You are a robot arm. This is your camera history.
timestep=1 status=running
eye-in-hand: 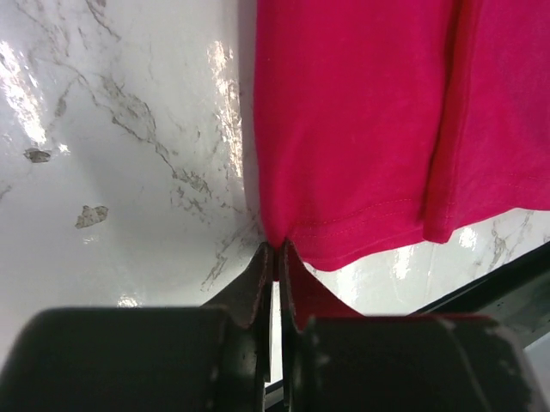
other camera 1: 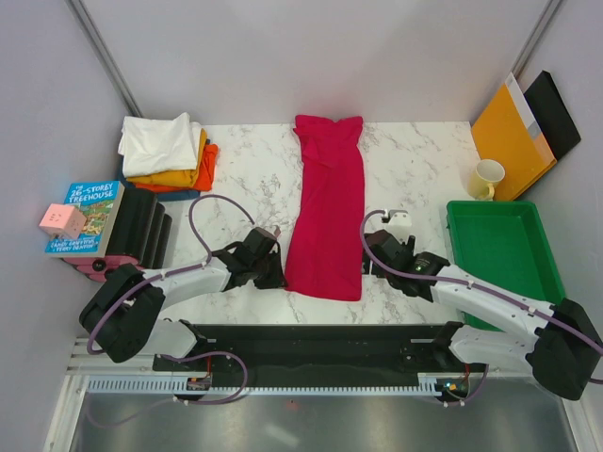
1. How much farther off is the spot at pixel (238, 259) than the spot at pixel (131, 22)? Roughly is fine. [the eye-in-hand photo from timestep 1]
5 cm more distance.
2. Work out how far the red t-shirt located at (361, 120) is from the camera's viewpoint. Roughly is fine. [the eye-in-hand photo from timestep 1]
I'd say 14 cm.
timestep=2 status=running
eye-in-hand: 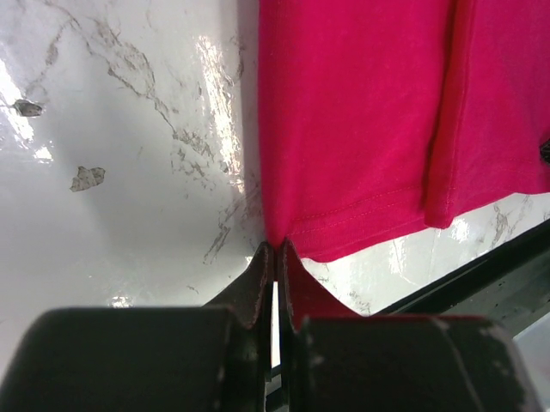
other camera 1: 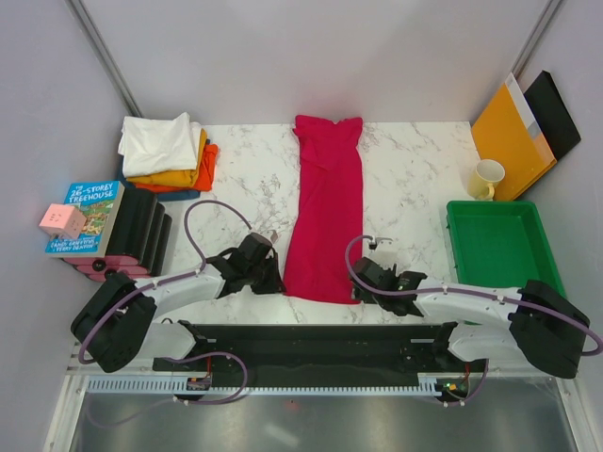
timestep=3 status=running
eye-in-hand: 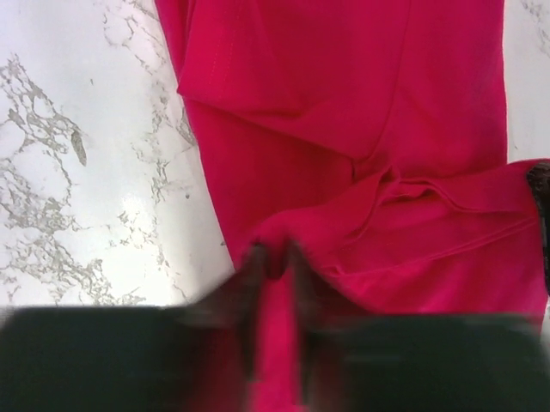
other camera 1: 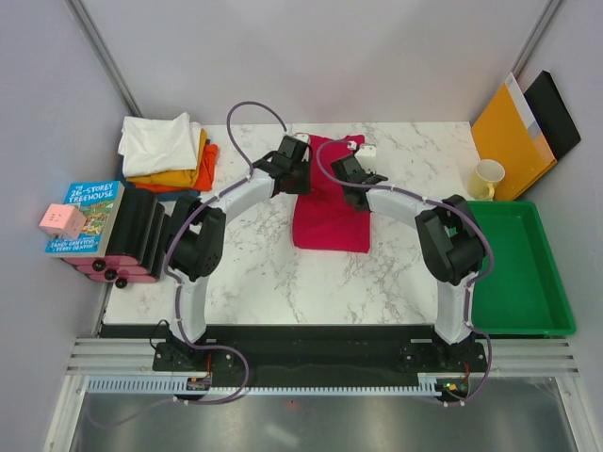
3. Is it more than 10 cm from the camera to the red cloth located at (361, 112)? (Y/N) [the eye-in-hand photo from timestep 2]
Y.
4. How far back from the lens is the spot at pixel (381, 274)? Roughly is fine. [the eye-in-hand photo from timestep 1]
The camera is 20 cm from the spot at pixel (381, 274).
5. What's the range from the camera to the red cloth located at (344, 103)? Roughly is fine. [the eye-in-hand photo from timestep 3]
Looks like 20 cm.
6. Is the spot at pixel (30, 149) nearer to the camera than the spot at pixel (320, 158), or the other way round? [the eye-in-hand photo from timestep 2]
The spot at pixel (30, 149) is closer to the camera.
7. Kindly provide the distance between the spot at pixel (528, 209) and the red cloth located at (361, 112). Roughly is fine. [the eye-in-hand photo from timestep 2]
I'd say 20 cm.
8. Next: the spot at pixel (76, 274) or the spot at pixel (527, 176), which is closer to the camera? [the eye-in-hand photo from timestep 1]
The spot at pixel (76, 274), it seems.
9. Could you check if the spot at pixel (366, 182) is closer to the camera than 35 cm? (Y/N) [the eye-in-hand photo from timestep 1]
Y.
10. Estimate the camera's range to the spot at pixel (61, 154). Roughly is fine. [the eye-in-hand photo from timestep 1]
Roughly 10 cm.
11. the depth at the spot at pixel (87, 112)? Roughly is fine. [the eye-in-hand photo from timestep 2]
I'd say 10 cm.
